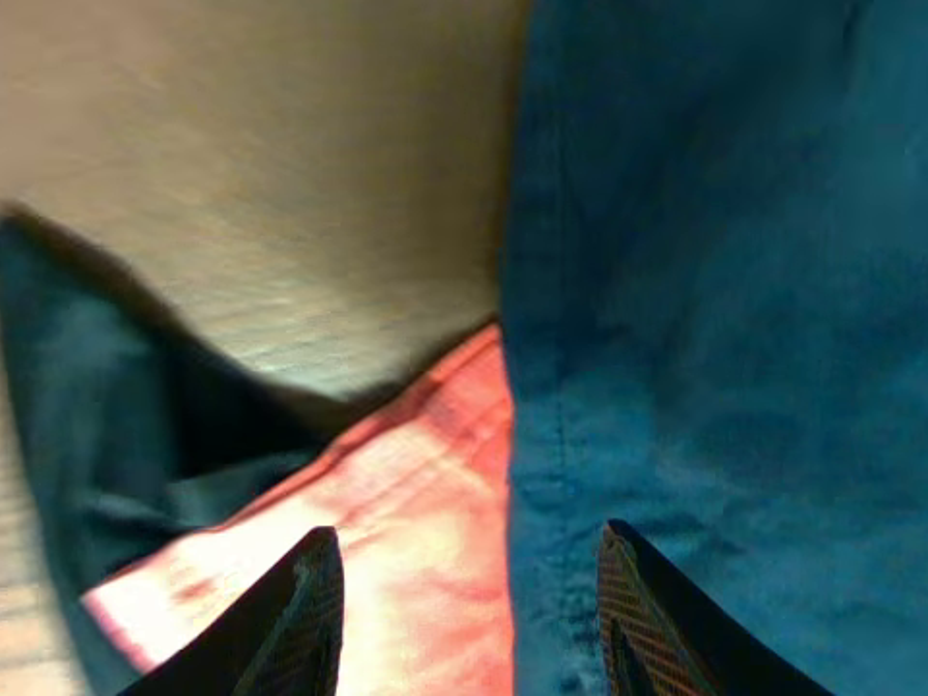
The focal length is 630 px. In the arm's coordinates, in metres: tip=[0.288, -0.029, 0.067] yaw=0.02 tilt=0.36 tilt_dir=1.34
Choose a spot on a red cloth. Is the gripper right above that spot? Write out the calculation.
Red cloth: at (405, 484)
Going straight down, the gripper lands at: (441, 452)
Offset right in the image: about -0.009 m
Offset up in the image: about -0.009 m
Image right, in the arm's axes = (cos(yaw), sin(yaw)) = (cos(0.02), sin(0.02)) = (1.000, 0.020)
Image up, in the arm's axes = (-sin(yaw), cos(yaw)) = (-0.020, 1.000)
Move = offset right * image right + offset up * image up = -0.009 * (1.000, 0.020) + (-0.009) * (-0.020, 1.000) = (-0.009, -0.009) m
New position = tip + move = (0.288, -0.029) + (-0.009, -0.009) = (0.279, -0.038) m
Length of the move = sqrt((-0.009)^2 + (-0.009)^2) = 0.013 m
Lined up (within 0.02 m)? 0.013 < 0.02, so yes
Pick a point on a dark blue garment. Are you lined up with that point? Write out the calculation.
Dark blue garment: at (795, 292)
Going straight down, the gripper lands at: (441, 452)
Offset right in the image: about 0.077 m
Offset up in the image: about 0.043 m
Image right, in the arm's axes = (cos(yaw), sin(yaw)) = (cos(0.02), sin(0.02)) = (1.000, 0.020)
Image up, in the arm's axes = (-sin(yaw), cos(yaw)) = (-0.020, 1.000)
Move = offset right * image right + offset up * image up = 0.077 * (1.000, 0.020) + 0.043 * (-0.020, 1.000) = (0.076, 0.045) m
New position = tip + move = (0.288, -0.029) + (0.076, 0.045) = (0.364, 0.016) m
Length of the move = sqrt(0.076^2 + 0.045^2) = 0.088 m
Lined up (within 0.02 m)? 0.088 >= 0.02, so no
